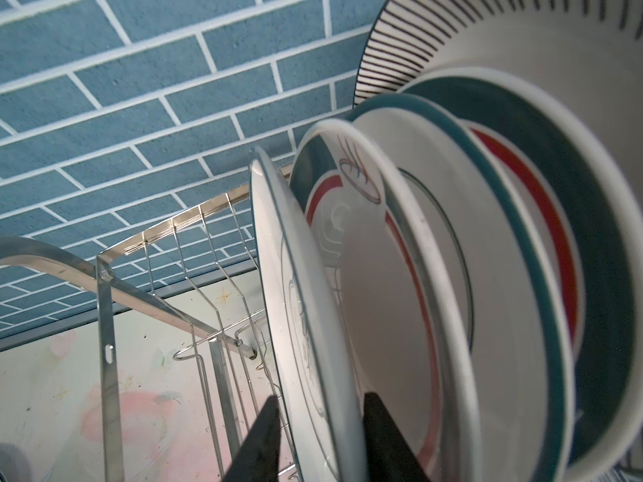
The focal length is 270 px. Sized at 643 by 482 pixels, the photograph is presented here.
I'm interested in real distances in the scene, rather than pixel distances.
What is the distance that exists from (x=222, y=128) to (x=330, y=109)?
0.448 ft

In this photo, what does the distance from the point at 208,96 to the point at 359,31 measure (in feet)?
0.562

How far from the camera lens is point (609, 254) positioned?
0.245 ft

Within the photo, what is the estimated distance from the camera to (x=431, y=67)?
0.138m

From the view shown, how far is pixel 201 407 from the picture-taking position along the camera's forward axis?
1.470ft

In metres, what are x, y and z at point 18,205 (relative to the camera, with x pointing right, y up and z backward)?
(-0.381, 0.042, -0.332)

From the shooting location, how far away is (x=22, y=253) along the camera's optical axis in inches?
5.59

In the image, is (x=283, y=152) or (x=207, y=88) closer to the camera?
(x=207, y=88)

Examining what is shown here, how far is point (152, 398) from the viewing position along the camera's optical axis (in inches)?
18.20

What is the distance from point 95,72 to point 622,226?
0.370 meters

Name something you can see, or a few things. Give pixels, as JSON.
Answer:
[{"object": "frontmost plate", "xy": [293, 291]}]

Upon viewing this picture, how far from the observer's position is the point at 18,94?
0.812 feet

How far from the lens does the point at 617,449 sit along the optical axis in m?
0.076

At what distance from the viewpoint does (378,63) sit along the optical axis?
6.11 inches

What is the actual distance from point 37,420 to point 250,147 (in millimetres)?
598

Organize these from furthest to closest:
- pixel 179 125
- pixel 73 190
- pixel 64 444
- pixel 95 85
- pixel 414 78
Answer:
1. pixel 64 444
2. pixel 73 190
3. pixel 179 125
4. pixel 95 85
5. pixel 414 78

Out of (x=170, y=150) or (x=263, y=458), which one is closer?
(x=263, y=458)

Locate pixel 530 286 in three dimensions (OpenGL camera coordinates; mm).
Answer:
(55, -11, -72)
